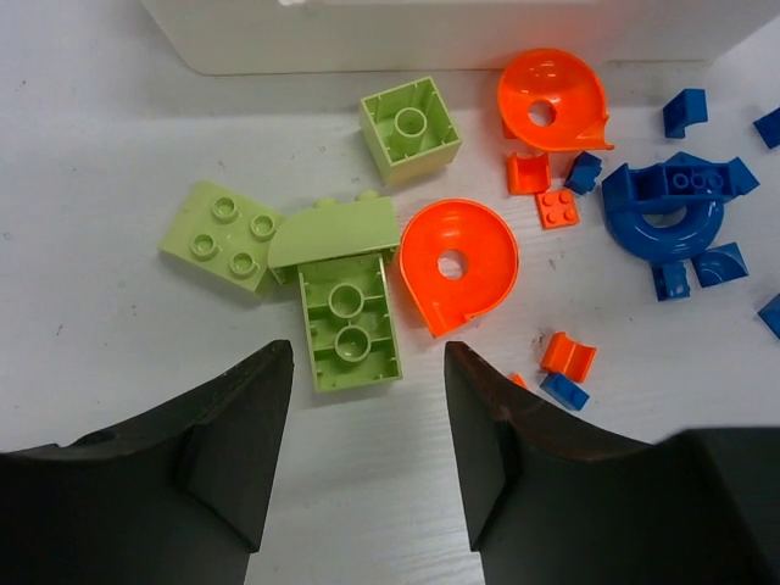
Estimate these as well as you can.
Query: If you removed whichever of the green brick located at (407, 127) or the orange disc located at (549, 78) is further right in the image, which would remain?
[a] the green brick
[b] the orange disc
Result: [a]
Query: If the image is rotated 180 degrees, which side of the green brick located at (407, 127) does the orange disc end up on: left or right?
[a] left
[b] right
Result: [a]
